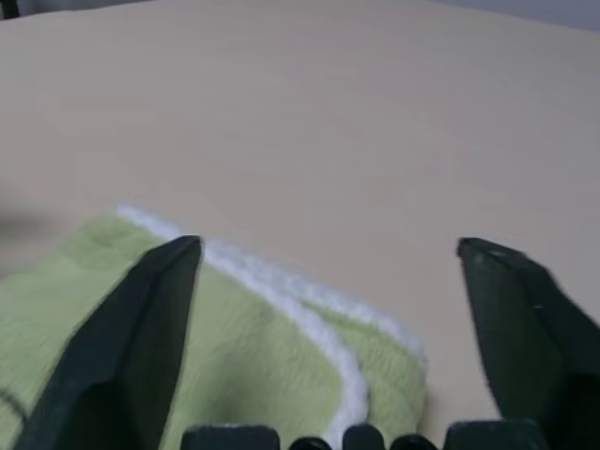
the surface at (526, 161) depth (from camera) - 38.6 cm
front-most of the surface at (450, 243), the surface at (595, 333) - The surface at (595, 333)
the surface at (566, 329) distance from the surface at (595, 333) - 0.5 cm
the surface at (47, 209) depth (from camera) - 26.9 cm
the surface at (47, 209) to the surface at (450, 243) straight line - 22.2 cm
